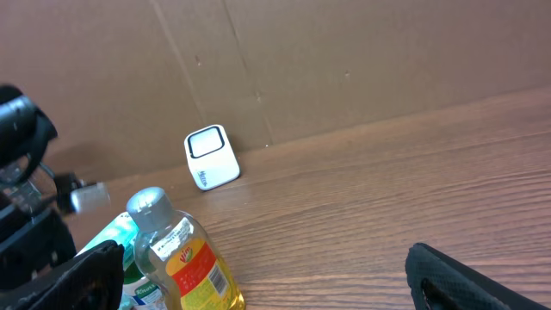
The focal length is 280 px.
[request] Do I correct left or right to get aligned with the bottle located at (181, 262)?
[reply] left
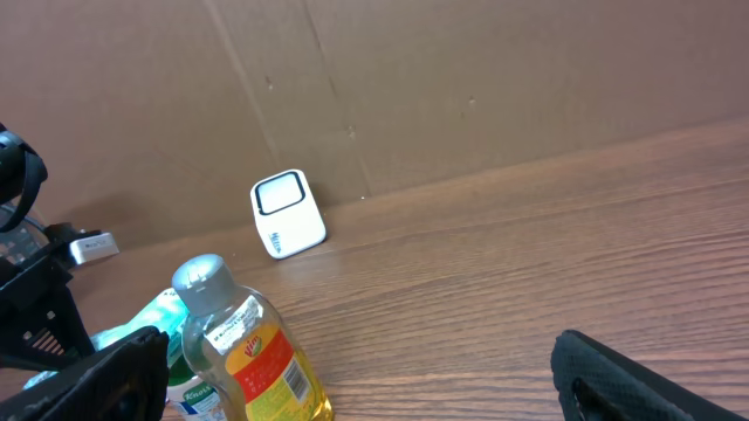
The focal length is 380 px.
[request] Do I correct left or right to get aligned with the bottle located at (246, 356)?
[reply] left
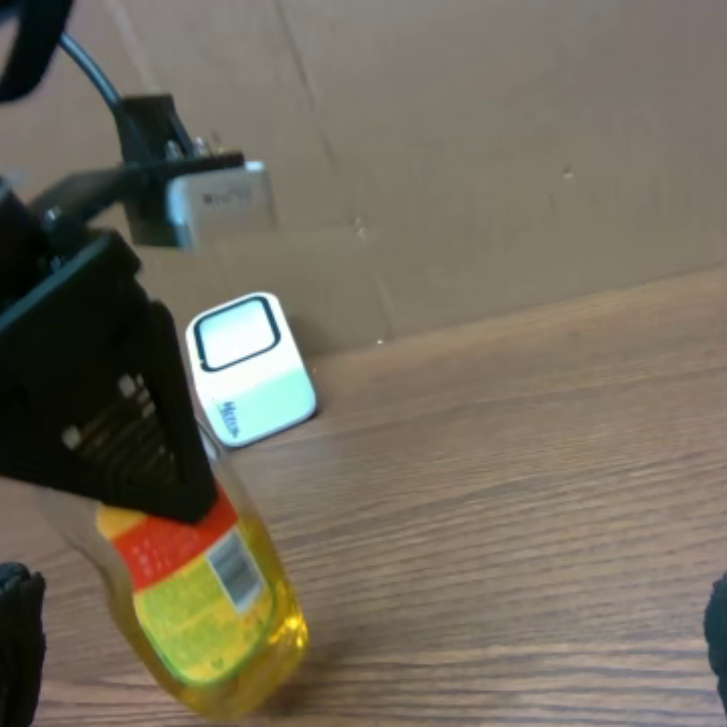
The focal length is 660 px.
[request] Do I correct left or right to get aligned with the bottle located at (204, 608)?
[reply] left
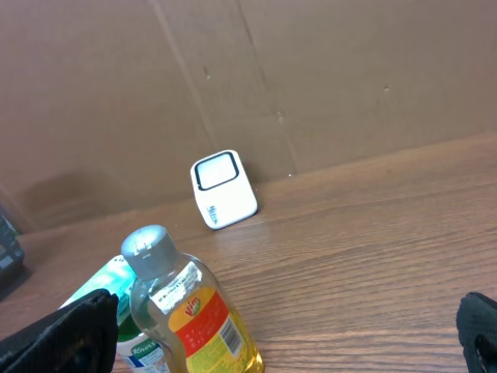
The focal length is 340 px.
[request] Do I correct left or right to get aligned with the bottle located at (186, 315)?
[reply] left
